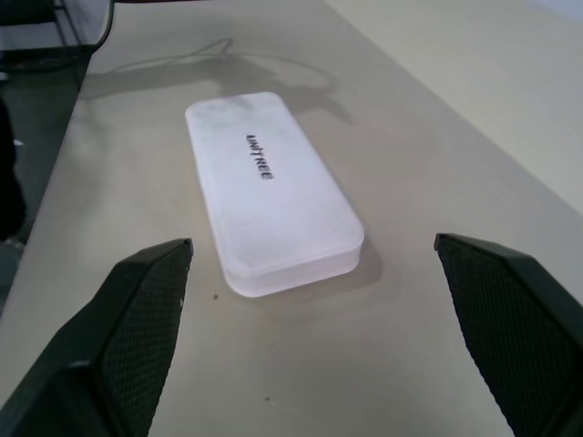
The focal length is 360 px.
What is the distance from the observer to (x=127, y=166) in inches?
11.46

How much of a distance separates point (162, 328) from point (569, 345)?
75mm

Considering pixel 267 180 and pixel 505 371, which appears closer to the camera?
pixel 505 371

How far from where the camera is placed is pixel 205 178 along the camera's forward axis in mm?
252

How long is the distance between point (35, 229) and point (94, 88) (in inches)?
8.13

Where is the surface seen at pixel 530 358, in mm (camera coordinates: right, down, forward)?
(44, 25, 64)

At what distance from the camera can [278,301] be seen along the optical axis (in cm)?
20.2

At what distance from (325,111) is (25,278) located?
27.5cm

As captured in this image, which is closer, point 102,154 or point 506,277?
point 506,277

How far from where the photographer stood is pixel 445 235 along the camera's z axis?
0.095m

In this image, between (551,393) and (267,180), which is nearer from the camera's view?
(551,393)

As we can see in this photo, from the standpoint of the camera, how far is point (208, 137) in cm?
28.3

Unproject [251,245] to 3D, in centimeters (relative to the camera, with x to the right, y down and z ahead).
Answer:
(-2.0, 1.5, 20.6)

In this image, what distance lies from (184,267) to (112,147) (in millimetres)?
259

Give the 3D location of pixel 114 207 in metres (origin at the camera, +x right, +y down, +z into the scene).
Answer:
(-0.124, -0.008, 0.257)

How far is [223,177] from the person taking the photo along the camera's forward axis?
0.251 meters

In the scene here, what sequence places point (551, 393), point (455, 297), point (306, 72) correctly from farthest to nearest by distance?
point (306, 72) > point (455, 297) > point (551, 393)

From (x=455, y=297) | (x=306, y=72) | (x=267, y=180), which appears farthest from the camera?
(x=306, y=72)

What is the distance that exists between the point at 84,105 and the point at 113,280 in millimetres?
363

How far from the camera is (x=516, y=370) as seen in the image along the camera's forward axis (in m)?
0.068

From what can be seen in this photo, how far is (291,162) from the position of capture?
0.265m

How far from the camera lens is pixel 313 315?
19.4cm

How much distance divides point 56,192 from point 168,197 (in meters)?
0.086
